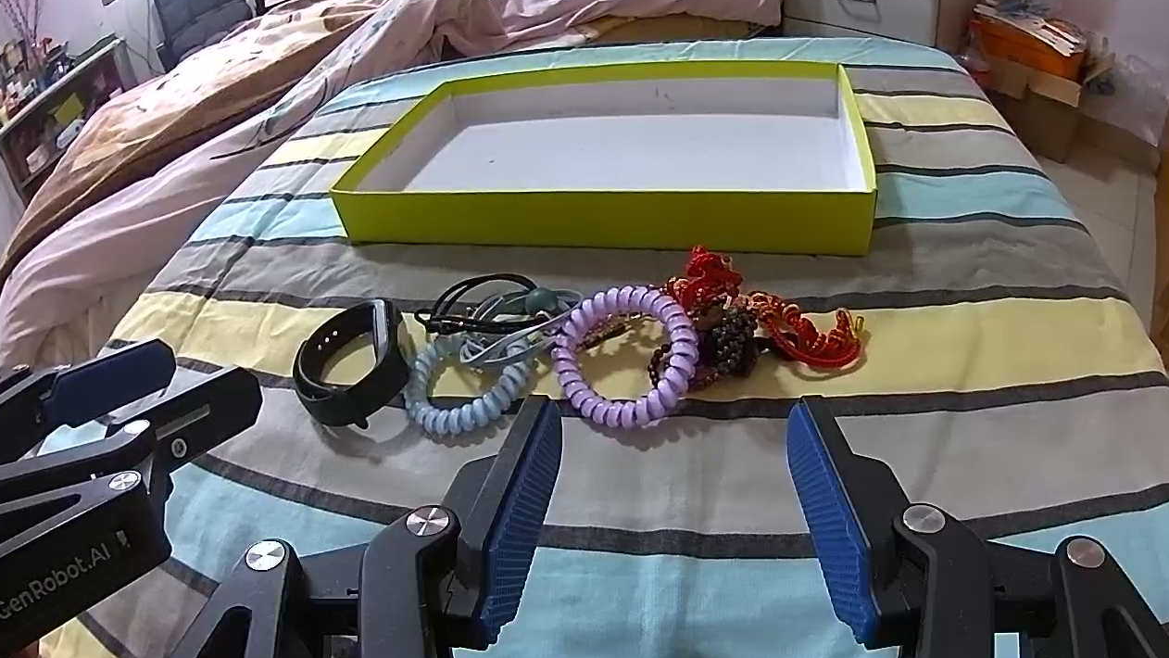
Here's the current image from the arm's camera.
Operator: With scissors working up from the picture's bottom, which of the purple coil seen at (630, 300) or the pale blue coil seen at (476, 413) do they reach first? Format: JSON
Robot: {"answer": "the pale blue coil"}
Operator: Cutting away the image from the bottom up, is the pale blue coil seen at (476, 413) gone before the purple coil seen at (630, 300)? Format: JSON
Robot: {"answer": "yes"}
